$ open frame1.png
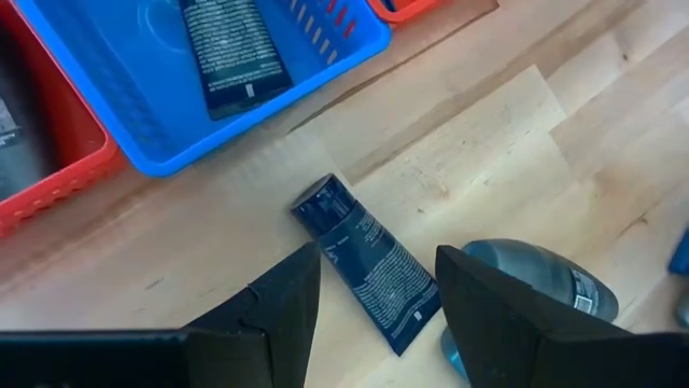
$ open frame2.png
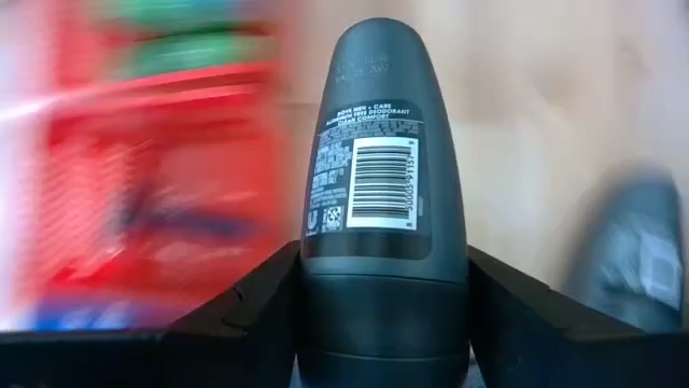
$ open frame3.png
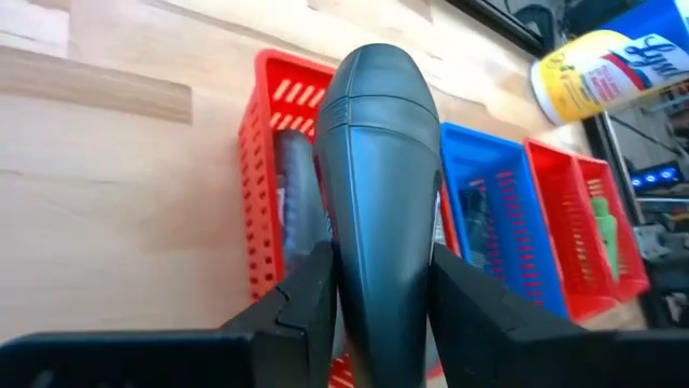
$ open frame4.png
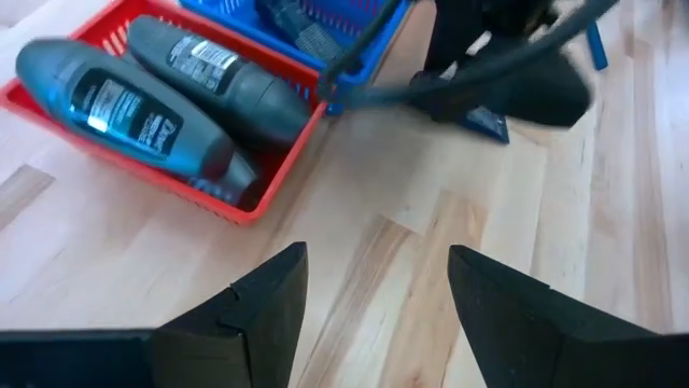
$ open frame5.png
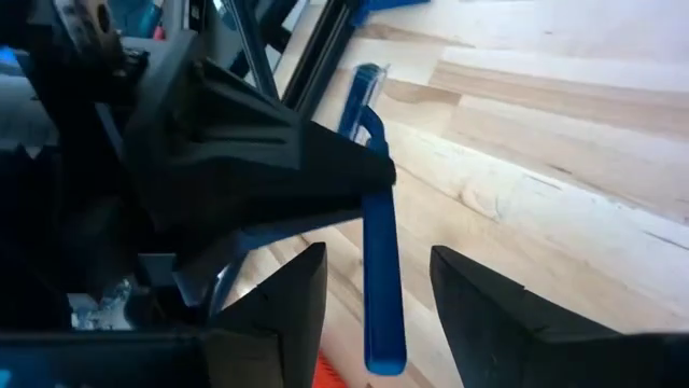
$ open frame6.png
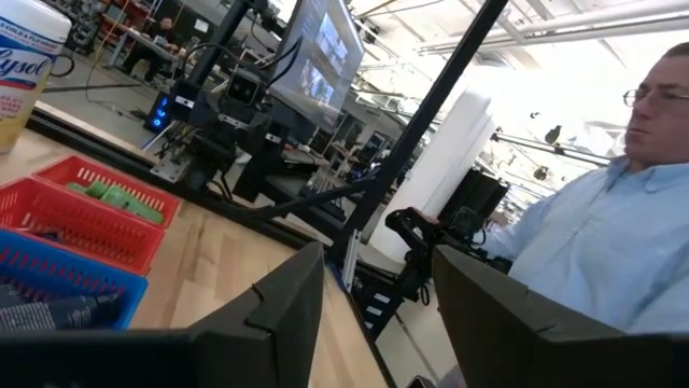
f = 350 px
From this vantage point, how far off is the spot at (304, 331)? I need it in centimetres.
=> ~7.9cm
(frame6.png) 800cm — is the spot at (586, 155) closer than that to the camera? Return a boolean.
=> true
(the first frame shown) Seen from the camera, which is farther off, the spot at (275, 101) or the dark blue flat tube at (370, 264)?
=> the dark blue flat tube at (370, 264)
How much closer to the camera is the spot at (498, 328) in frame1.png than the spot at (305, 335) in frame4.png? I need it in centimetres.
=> 14.6cm
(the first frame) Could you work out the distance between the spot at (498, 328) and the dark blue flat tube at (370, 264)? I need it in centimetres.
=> ~10.5cm
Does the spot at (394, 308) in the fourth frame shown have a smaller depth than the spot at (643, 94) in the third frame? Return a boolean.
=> true
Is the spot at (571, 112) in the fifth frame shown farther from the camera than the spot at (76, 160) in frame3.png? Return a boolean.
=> true
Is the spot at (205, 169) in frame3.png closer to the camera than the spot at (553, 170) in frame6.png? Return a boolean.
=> true
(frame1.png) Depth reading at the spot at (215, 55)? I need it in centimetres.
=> ~17.2cm
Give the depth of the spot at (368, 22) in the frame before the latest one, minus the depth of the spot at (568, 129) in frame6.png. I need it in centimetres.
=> -342.8cm
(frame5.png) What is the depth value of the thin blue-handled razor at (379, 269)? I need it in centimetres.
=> ~10.1cm
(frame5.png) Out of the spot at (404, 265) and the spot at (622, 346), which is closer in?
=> the spot at (622, 346)
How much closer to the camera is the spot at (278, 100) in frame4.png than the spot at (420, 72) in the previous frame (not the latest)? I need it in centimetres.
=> 15.2cm
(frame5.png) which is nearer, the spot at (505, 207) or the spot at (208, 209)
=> the spot at (208, 209)
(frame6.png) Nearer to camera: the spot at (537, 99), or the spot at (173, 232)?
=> the spot at (173, 232)
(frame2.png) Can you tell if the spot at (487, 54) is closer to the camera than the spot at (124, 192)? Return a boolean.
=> true
